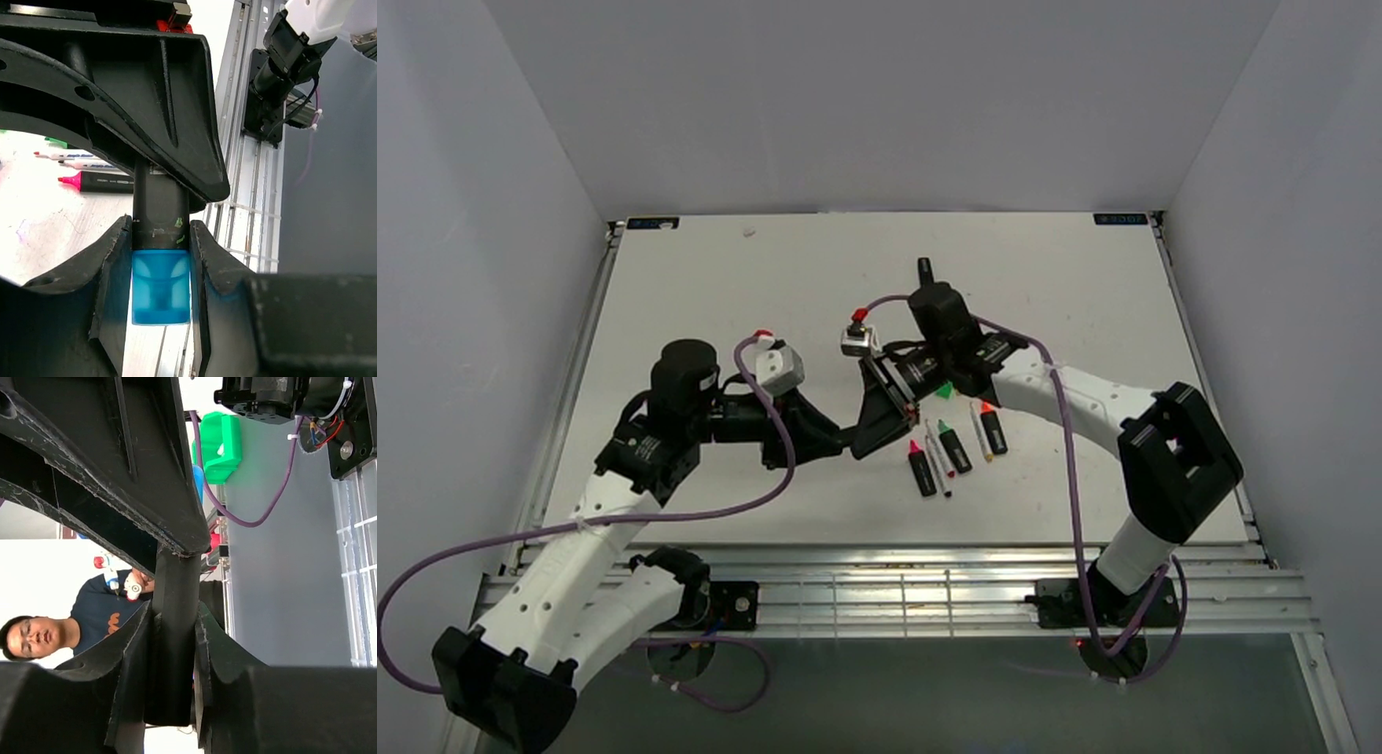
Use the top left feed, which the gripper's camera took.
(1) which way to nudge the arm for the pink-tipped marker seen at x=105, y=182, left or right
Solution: left
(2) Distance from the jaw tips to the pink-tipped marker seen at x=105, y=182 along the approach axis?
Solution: 6.7 inches
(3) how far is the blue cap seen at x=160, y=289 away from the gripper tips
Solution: 1.2 inches
